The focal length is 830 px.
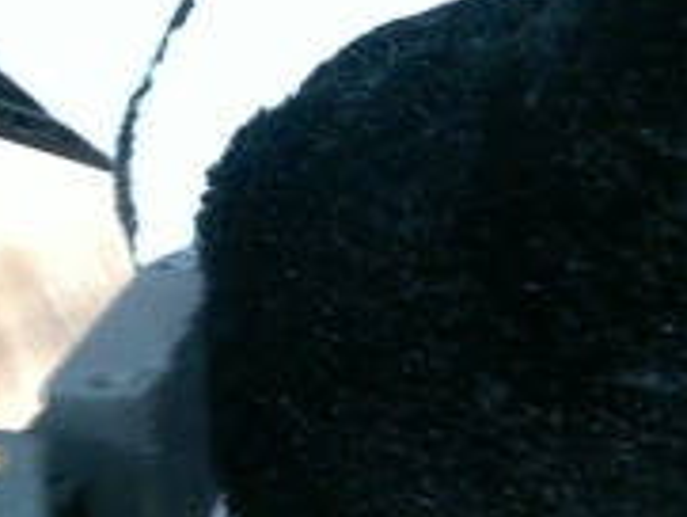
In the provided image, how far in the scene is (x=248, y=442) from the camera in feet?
0.282

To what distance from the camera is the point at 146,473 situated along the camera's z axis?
0.238 feet

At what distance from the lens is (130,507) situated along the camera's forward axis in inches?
2.88

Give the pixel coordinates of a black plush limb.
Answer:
[669, 268]

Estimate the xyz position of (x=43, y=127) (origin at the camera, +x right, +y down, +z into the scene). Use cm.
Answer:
(-6.9, -3.0, 19.6)

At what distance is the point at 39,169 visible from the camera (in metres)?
0.384

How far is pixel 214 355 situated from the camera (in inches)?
3.34

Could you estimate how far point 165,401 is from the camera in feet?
0.246

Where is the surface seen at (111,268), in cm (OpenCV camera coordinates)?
(-8.8, 0.4, 32.6)

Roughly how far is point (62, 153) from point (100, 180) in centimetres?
16.5

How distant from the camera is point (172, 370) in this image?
0.253 feet

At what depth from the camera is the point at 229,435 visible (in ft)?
0.293
